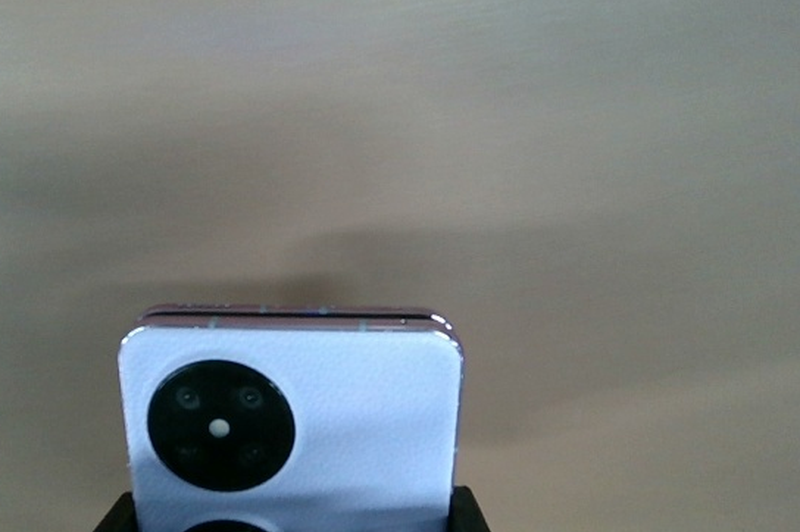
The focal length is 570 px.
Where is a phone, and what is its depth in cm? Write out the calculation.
Pixel: (293, 429)
Edges: (132, 470), (452, 476)
Apparent span = sqrt((452 - 132)^2 + (476 - 470)^2) = 320 px
Physical span: about 7.1 cm
Depth = focal length * physical span / apparent span = 570 * 7.1 / 320 = 12.6 cm
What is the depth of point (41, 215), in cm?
17.4
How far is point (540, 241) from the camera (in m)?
0.189
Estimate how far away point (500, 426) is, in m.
0.216
